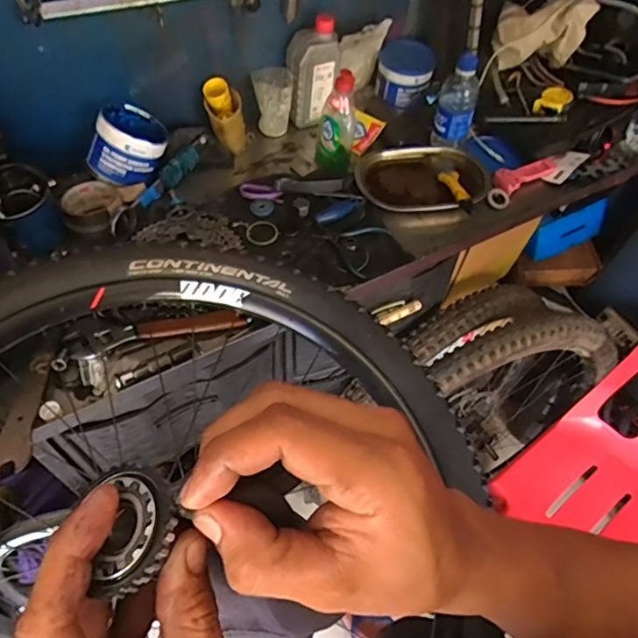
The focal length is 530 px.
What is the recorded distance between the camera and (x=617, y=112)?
3.232ft

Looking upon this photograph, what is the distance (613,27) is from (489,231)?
0.53m

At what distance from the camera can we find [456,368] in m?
0.92

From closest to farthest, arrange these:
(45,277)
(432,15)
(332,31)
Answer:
(45,277)
(332,31)
(432,15)

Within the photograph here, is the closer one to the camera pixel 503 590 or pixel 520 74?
pixel 503 590

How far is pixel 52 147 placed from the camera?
814 millimetres

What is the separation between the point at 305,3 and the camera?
85.9 cm

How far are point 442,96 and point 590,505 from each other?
842 millimetres

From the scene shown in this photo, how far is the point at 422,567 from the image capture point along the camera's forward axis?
20.5 cm

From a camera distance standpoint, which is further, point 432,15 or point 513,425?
point 513,425

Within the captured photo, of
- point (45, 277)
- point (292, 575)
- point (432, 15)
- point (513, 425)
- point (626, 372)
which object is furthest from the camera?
point (513, 425)

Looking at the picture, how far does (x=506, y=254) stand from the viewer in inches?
47.41

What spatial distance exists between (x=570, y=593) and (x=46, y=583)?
25.8 centimetres

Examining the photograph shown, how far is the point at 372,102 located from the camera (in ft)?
3.41

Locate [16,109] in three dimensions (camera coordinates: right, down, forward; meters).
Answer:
(-0.426, -0.295, 0.749)

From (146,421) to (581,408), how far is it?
2.893ft

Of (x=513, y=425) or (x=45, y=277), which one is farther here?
(x=513, y=425)

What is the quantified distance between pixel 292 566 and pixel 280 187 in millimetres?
729

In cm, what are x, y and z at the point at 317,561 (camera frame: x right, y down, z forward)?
(-0.1, 9.2, 20.3)

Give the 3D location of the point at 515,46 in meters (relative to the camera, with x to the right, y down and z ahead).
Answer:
(0.362, -0.501, 0.981)

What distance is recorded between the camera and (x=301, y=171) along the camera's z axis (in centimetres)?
91.8

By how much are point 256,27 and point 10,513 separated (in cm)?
103.6

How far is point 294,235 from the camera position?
80.8cm
